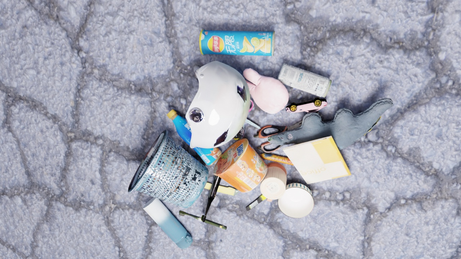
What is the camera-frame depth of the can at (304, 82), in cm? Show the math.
Edges: (279, 71), (329, 89)
True size across the line of sight ≈ 15.1 cm
Size in the image = √((329 - 279)² + (89 - 71)²) = 53 px
Focal length ≈ 330 px
Depth = focal length · true size / size in the image = 330 · 15.1 / 53 = 94.0 cm
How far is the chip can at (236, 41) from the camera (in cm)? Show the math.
Edges: (199, 41), (273, 43)
True size across the line of sight ≈ 21.4 cm
Size in the image = √((273 - 199)² + (43 - 41)²) = 74 px
Depth = focal length · true size / size in the image = 330 · 21.4 / 74 = 95.4 cm
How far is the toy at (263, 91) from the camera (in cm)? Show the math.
Edges: (243, 76), (288, 95)
True size across the line of sight ≈ 14.6 cm
Size in the image = √((288 - 243)² + (95 - 76)²) = 49 px
Depth = focal length · true size / size in the image = 330 · 14.6 / 49 = 98.3 cm
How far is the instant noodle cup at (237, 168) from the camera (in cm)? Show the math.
Edges: (247, 139), (221, 178)
True size across the line of sight ≈ 14.9 cm
Size in the image = √((247 - 221)² + (178 - 139)²) = 47 px
Depth = focal length · true size / size in the image = 330 · 14.9 / 47 = 104.6 cm
